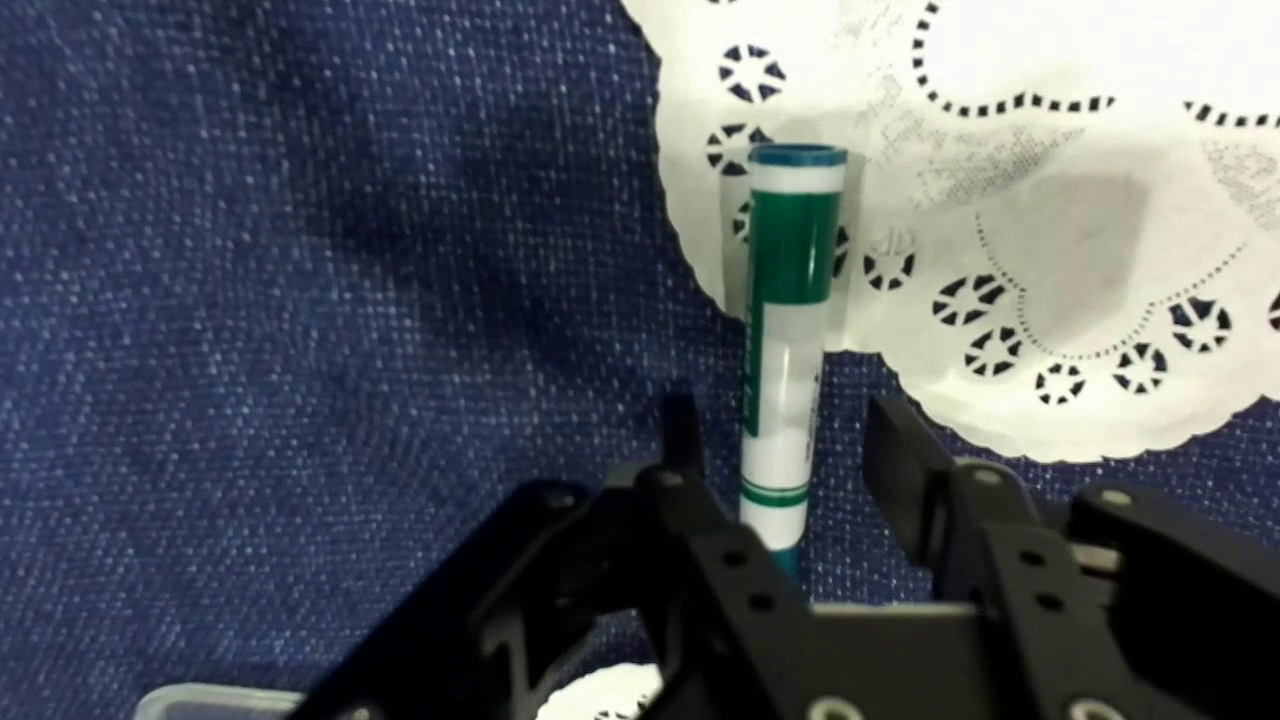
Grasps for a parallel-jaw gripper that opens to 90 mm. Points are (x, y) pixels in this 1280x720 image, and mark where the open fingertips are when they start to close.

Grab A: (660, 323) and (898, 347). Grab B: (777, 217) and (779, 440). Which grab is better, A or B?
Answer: A

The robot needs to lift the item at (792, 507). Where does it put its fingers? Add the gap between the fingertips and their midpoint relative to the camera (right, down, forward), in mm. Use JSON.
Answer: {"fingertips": [[698, 371], [863, 376]], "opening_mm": 39, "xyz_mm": [32, 3, 176]}

